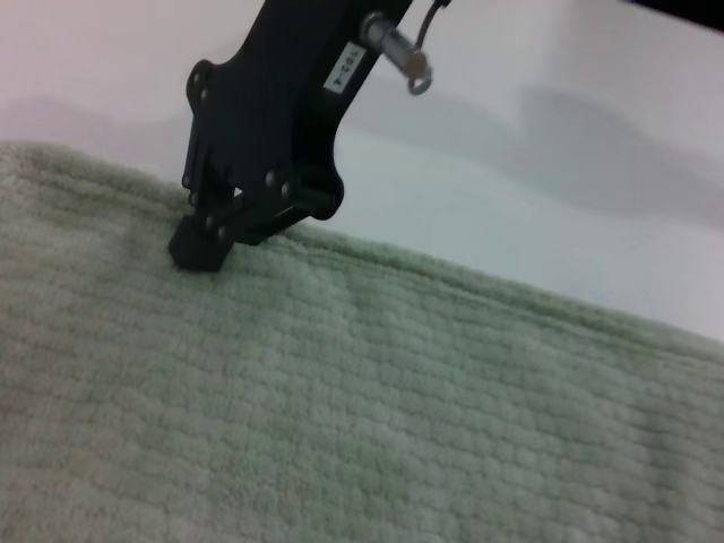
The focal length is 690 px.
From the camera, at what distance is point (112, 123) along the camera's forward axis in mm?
358

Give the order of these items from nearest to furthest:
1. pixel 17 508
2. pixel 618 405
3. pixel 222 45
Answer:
pixel 17 508 → pixel 618 405 → pixel 222 45

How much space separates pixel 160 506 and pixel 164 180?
0.149 meters

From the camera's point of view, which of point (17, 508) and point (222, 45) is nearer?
point (17, 508)

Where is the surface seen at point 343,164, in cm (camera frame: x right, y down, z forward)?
(-0.6, -6.0, 37.5)

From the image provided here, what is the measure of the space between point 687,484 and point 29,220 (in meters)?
0.282

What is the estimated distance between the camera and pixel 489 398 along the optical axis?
10.87 inches

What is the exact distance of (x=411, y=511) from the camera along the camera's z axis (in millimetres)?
240

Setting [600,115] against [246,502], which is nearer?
[246,502]

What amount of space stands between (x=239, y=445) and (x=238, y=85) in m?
0.133

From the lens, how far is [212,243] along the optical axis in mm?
282

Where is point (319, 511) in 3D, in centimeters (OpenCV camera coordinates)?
(-1.2, 8.0, 23.4)

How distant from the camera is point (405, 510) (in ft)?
0.787

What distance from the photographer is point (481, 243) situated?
35.4 centimetres

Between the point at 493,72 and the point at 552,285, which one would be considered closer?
the point at 552,285

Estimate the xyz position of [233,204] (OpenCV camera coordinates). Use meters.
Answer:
(-0.047, -0.027, 0.270)

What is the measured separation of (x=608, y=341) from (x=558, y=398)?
0.044 m

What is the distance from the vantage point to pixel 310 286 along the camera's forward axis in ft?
0.972

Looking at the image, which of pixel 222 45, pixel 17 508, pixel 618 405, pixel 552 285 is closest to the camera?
pixel 17 508

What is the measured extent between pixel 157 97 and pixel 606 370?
270mm

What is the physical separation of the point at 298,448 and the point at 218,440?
0.028m

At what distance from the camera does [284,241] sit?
0.310 m

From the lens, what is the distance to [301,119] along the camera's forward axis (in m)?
0.246
